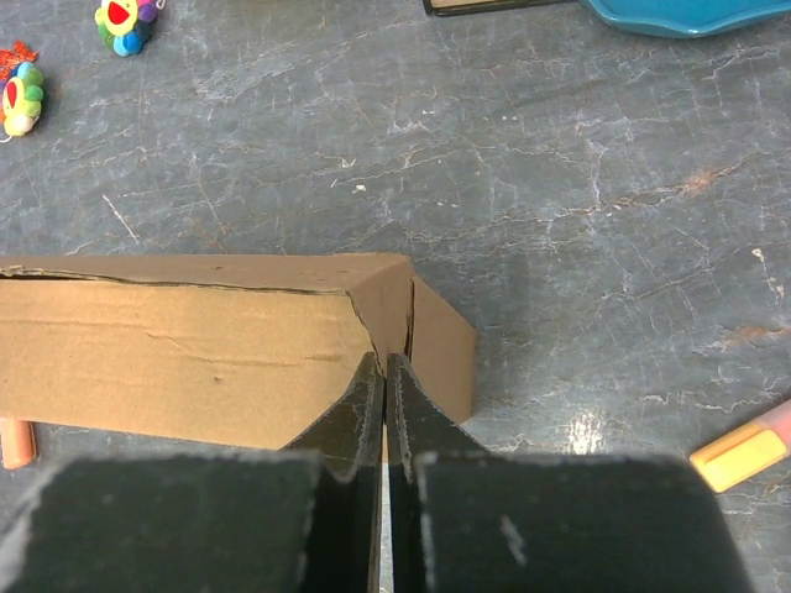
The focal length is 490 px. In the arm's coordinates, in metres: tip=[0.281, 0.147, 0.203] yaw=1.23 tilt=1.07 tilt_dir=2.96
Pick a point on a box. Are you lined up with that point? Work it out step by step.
Box: pixel (213, 349)
Going straight down, the gripper lands at: (455, 374)
Offset right in the picture ≈ -0.068 m
Offset up in the picture ≈ 0.007 m
Picture right, in the arm's axes = (cos(yaw), sin(yaw)) = (cos(1.23), sin(1.23)) = (0.334, 0.942)
Picture up, in the arm's axes = (-sin(yaw), cos(yaw)) = (-0.942, 0.334)
Move = offset right * picture right + offset up * picture up = -0.068 * (0.334, 0.942) + 0.007 * (-0.942, 0.334) = (-0.029, -0.062) m
Target = tip + move = (0.281, 0.147) + (-0.029, -0.062) = (0.252, 0.085) m
Distance to move = sqrt((-0.029)^2 + (-0.062)^2) = 0.068 m
Lined up (within 0.02 m)? 0.068 >= 0.02, so no
